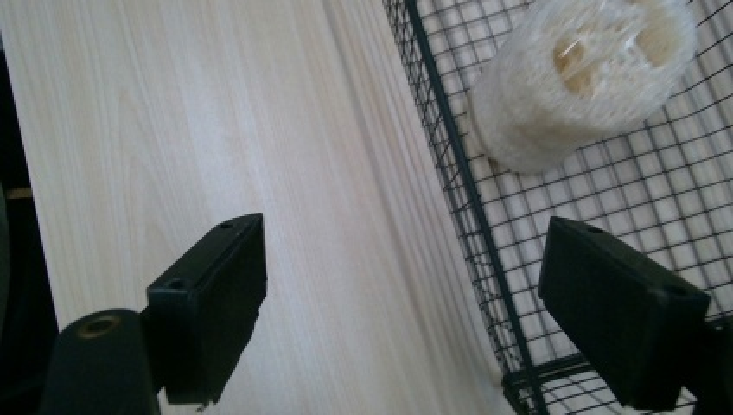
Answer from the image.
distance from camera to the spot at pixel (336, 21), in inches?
9.1 in
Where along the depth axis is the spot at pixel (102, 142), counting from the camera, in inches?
9.2 in
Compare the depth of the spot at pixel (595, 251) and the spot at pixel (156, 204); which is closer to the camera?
the spot at pixel (595, 251)
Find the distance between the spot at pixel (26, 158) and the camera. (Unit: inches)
9.3 in
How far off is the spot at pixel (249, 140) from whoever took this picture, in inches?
8.9 in
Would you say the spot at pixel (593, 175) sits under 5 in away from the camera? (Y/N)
N
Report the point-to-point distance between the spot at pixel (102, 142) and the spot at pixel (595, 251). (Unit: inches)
10.5 in
